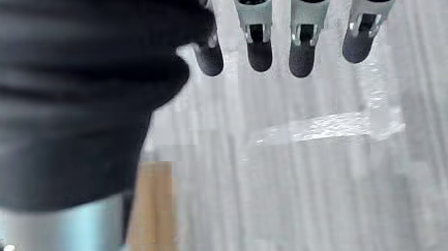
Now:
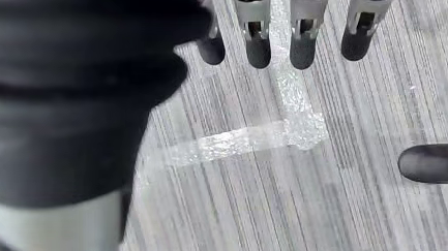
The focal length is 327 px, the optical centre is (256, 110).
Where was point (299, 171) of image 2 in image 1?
[373, 160]
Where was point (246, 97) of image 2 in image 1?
[333, 88]
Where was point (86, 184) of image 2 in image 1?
on the gripper
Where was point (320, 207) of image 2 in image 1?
[389, 196]
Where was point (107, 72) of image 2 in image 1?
on the gripper
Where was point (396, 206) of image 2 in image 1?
out of view
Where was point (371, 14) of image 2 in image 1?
on the gripper
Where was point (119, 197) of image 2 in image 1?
on the gripper
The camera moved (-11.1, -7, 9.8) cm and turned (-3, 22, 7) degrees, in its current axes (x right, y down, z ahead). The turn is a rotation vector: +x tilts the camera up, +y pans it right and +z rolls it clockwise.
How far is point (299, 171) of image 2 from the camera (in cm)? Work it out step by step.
Match in image 1: (373, 160)
Lens distortion: small
With the camera's turn undone = (373, 160) rotated by (3, -22, -7) degrees = (247, 134)
Parallax in x = 247 - 299 = -52 px
Pixels from centre = 247 - 256 = -9 px
Depth = (focal length * move right - pixels from centre * move ahead) / parallax = (327 * (-11.1) - (-9) * 9.8) / (-52) = (-3629.7 - (-88.2)) / (-52) = -3541.5 / (-52) = 68.1 cm
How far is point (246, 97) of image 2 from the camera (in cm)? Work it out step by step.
Match in image 1: (333, 88)
Lens distortion: small
With the camera's turn undone = (333, 88) rotated by (3, -22, -7) degrees = (202, 70)
Parallax in x = 202 - 246 = -44 px
Pixels from centre = 202 - 256 = -54 px
Depth = (focal length * move right - pixels from centre * move ahead) / parallax = (327 * (-11.1) - (-54) * 9.8) / (-44) = (-3629.7 - (-529.2)) / (-44) = -3100.5 / (-44) = 70.5 cm
